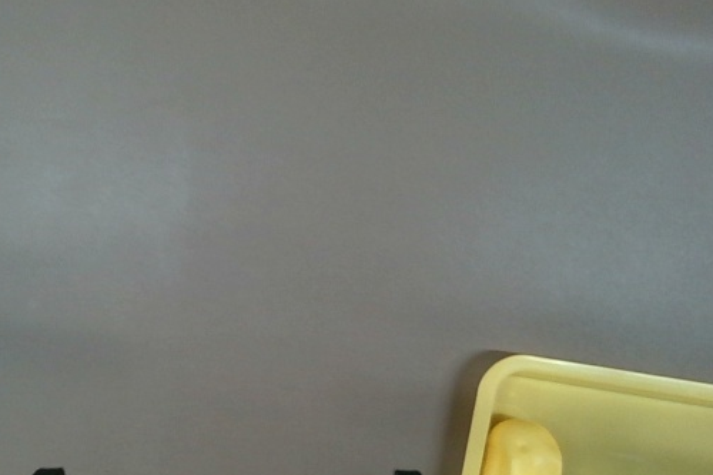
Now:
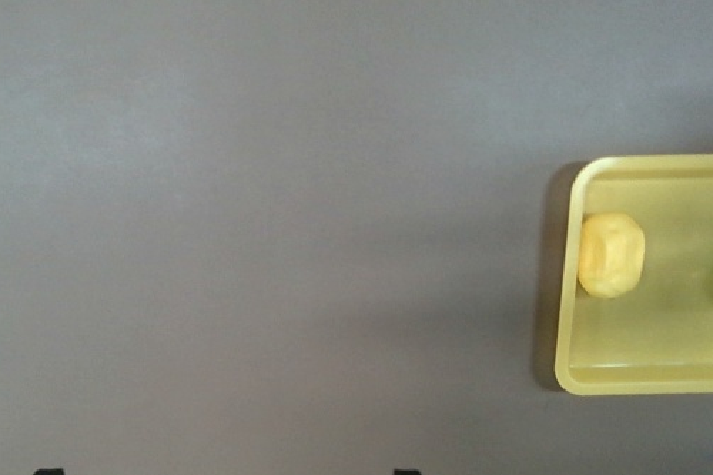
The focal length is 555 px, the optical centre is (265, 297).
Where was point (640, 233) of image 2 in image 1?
[558, 456]
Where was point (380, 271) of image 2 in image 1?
[240, 431]
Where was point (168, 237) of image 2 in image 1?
[15, 341]
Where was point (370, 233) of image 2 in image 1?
[235, 384]
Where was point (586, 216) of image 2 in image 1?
[497, 418]
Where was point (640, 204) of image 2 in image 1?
[569, 417]
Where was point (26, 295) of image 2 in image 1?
out of view
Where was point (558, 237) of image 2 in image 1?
[460, 436]
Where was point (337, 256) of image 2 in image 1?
[193, 402]
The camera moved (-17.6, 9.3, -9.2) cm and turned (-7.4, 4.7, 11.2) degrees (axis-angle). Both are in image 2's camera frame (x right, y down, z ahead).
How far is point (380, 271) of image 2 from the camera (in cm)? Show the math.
Same point in image 1: (240, 431)
Lens distortion: small
With the camera's turn undone = (240, 431) rotated by (7.4, -4.7, -11.2) degrees = (215, 365)
Parallax in x = 215 - 380 = -165 px
Pixels from centre = 215 - 265 = -50 px
Depth = (focal length * move right - pixels from centre * move ahead) / parallax = (555 * (-17.6) - (-50) * (-9.2)) / (-165) = (-9768 - 460) / (-165) = -10228 / (-165) = 62.0 cm
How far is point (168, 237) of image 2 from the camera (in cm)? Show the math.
Same point in image 1: (15, 341)
Lens distortion: small
With the camera's turn undone = (15, 341) rotated by (7.4, -4.7, -11.2) degrees = (-33, 324)
Parallax in x = -33 - 168 = -201 px
Pixels from centre = -33 - 265 = -298 px
Depth = (focal length * move right - pixels from centre * move ahead) / parallax = (555 * (-17.6) - (-298) * (-9.2)) / (-201) = (-9768 - 2741.6) / (-201) = -12509.6 / (-201) = 62.2 cm
